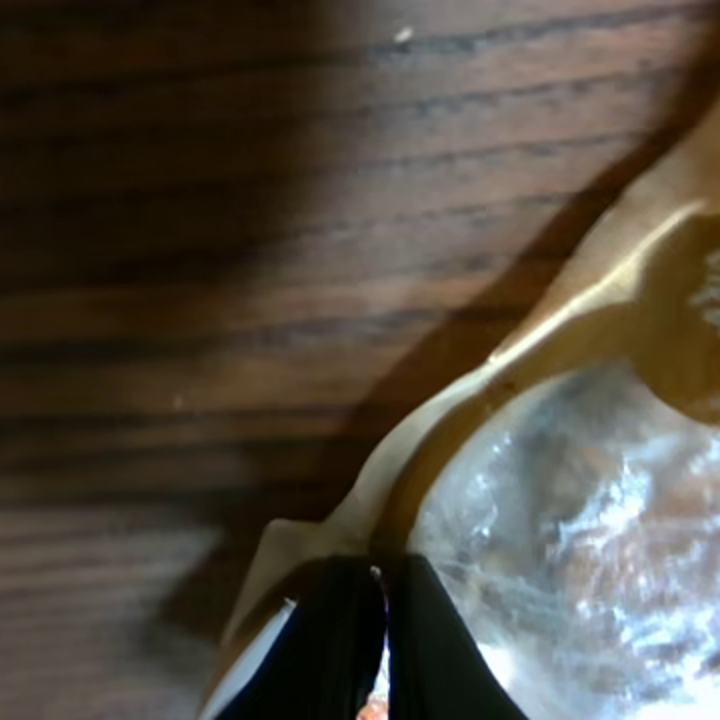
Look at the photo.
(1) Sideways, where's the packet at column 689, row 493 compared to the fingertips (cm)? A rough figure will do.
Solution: Roughly 5 cm right for the packet at column 689, row 493.
